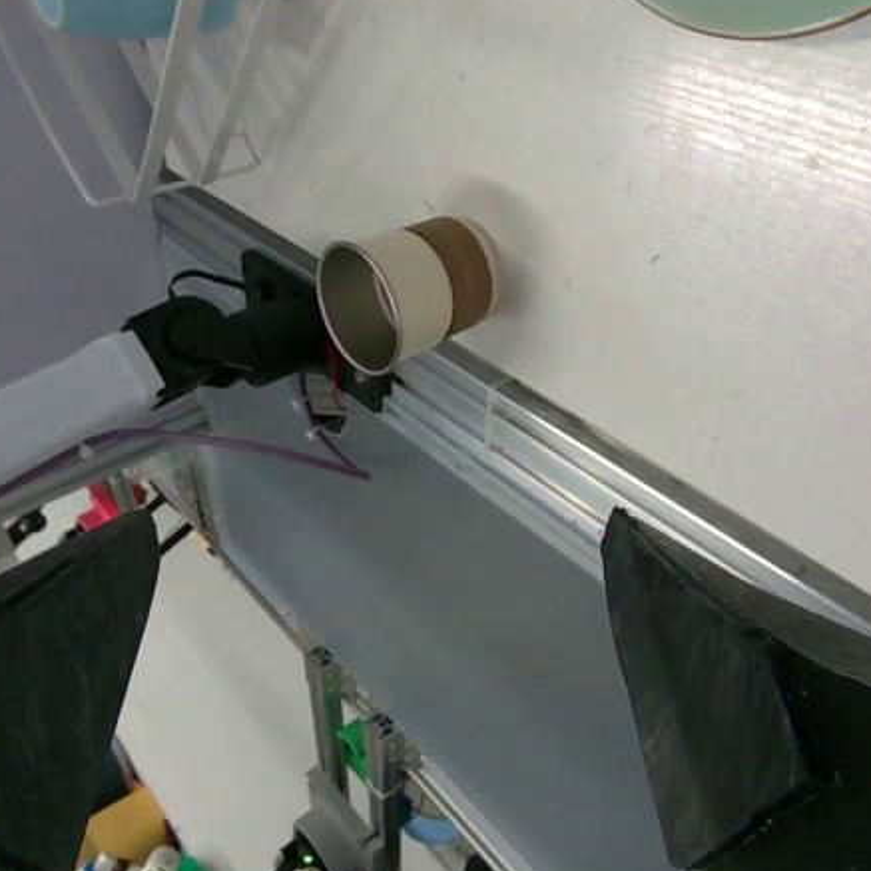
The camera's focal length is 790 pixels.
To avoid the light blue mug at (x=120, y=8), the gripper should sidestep right.
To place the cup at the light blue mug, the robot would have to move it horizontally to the left in the image.
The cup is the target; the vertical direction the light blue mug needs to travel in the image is down.
